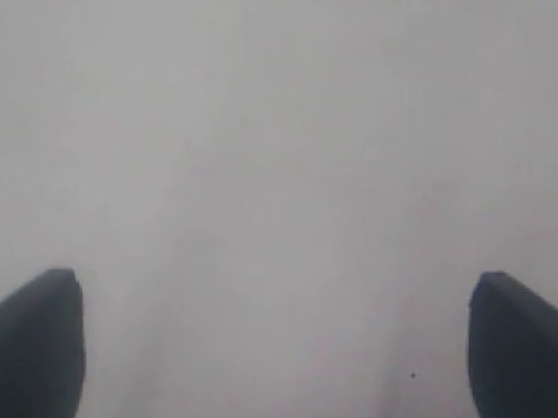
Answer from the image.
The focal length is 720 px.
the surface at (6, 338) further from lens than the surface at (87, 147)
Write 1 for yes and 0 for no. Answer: 0
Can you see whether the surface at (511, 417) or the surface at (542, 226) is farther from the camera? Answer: the surface at (542, 226)
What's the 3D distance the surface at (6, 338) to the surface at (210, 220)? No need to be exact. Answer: roughly 16 cm
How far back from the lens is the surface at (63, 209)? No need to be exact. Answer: roughly 25 cm
